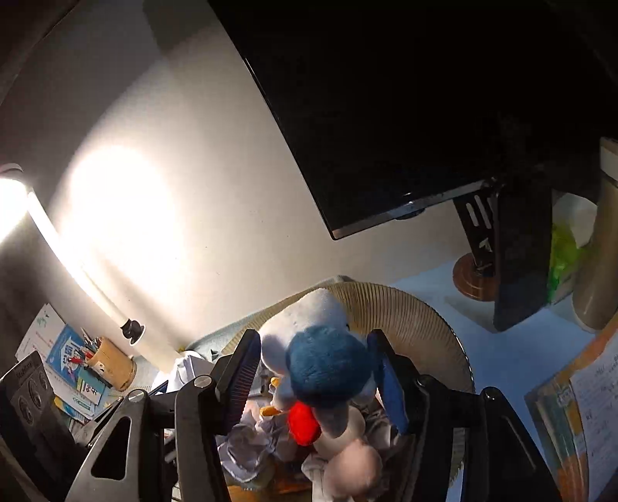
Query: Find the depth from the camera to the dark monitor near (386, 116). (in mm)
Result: 114 mm
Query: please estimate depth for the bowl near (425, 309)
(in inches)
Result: 7 in
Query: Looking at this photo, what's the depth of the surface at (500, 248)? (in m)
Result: 0.15 m
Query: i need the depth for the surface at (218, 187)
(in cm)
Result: 25 cm
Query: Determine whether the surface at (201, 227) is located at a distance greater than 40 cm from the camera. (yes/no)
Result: No
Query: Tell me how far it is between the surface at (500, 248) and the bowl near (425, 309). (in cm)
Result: 9 cm
